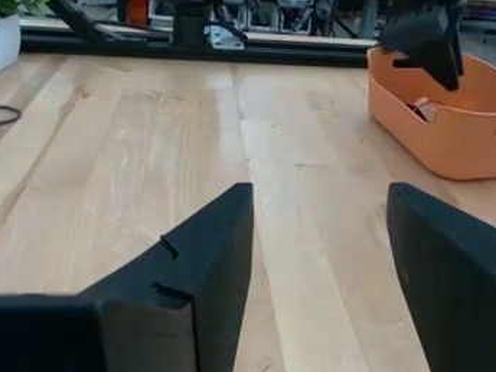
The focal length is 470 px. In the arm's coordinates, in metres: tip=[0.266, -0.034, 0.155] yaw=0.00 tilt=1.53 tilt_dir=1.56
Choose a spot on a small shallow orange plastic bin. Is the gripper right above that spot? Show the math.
Small shallow orange plastic bin: pixel (480, 140)
Where the gripper would land: below the picture
Offset right in the picture ≈ 0.190 m
Offset up in the picture ≈ 0.292 m
Picture right, in the arm's axes = (cos(yaw), sin(yaw)) = (cos(0.00), sin(0.00)) = (1.000, 0.000)
Picture up, in the arm's axes = (-sin(yaw), cos(yaw)) = (0.000, 1.000)
Move = offset right × picture right + offset up × picture up = 0.190 × (1.000, 0.000) + 0.292 × (0.000, 1.000) = (0.190, 0.292) m
Target = tip + move = (0.266, -0.034) + (0.190, 0.292) = (0.456, 0.258) m
Length of the move = √(0.190² + 0.292²) = 0.348 m
Lined up (within 0.02 m)? 0.348 ≥ 0.02, so no
